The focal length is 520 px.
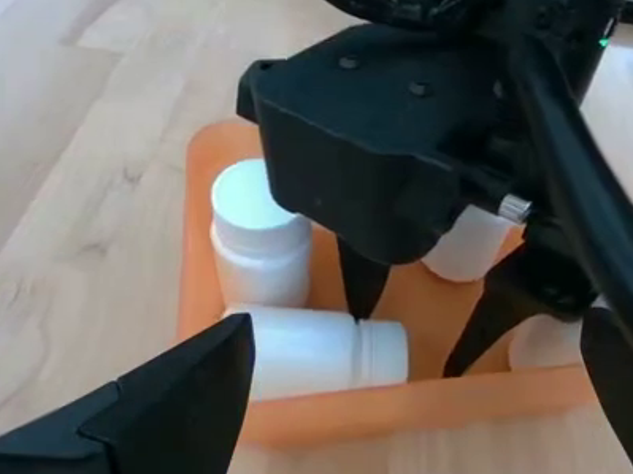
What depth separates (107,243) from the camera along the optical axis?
263mm

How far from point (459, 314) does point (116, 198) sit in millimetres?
187

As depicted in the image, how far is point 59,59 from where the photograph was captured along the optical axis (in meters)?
0.352

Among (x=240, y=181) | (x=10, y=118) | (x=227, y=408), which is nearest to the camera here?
(x=227, y=408)

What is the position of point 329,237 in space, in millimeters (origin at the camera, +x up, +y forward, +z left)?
(0, 265, -7)

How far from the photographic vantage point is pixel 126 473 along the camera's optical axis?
6.4cm

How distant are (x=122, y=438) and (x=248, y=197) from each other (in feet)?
0.470

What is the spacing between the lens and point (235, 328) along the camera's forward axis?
98 millimetres

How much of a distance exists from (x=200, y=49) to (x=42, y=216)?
16.4cm

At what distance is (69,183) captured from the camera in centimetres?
28.6

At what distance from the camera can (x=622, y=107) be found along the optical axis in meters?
0.359

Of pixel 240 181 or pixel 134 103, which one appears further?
pixel 134 103

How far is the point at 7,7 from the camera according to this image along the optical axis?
0.384 metres

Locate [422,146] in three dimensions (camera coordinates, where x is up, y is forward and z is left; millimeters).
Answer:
(19, 106, -22)

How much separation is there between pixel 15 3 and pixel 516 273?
1.325 feet

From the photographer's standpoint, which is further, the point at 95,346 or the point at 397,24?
the point at 95,346

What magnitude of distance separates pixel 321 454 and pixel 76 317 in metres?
0.123

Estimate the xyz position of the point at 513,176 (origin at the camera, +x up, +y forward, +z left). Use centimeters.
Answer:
(1.4, 11.7, -4.7)

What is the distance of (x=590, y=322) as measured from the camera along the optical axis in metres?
0.099

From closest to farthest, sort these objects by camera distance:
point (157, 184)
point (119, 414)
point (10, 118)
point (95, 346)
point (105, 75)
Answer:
point (119, 414), point (95, 346), point (157, 184), point (10, 118), point (105, 75)

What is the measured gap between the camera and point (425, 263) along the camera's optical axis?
25.1 cm

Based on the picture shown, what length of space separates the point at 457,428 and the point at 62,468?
189 millimetres

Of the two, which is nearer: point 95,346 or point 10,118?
point 95,346
